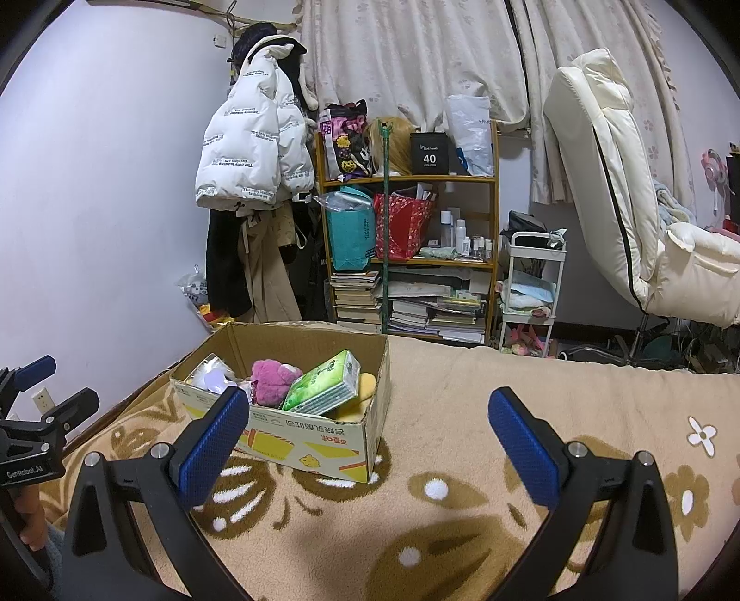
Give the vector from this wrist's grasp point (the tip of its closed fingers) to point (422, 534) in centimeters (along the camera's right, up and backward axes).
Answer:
(5.1, -18.6, -8.1)

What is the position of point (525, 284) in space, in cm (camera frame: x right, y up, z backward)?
(57.2, 8.5, -93.4)

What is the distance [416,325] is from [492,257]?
1.388 ft

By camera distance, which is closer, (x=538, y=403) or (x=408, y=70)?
(x=538, y=403)

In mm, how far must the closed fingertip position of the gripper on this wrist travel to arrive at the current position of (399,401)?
291

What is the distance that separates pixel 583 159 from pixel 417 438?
96.9 centimetres

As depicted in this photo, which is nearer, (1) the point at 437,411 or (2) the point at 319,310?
(1) the point at 437,411

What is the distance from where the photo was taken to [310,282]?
1.282m

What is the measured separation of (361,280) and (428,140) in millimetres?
617

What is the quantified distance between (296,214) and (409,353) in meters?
0.934

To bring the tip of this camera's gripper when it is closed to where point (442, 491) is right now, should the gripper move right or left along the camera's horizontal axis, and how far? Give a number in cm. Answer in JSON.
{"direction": "right", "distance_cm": 7.8}

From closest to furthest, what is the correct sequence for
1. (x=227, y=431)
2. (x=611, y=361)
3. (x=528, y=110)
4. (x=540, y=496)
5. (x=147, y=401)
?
(x=540, y=496) < (x=227, y=431) < (x=147, y=401) < (x=528, y=110) < (x=611, y=361)

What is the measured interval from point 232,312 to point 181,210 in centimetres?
54.0

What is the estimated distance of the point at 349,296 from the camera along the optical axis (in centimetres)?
120.8

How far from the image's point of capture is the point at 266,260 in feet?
3.744

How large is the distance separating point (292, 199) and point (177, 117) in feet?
2.454

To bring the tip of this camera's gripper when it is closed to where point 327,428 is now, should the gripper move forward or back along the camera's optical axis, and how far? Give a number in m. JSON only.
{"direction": "forward", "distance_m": 0.106}

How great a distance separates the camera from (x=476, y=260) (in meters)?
1.027

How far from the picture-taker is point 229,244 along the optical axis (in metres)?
1.028

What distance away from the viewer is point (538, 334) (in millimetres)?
1176

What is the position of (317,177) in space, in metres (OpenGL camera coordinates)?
(-0.205, 0.519, -1.045)

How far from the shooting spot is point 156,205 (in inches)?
36.31

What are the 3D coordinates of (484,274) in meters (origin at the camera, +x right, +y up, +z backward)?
(0.464, 0.130, -1.079)

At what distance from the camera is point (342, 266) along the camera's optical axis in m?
1.146

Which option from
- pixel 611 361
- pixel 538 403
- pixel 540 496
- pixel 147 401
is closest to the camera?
pixel 540 496

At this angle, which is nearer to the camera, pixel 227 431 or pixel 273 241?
pixel 227 431

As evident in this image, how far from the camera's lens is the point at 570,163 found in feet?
2.529
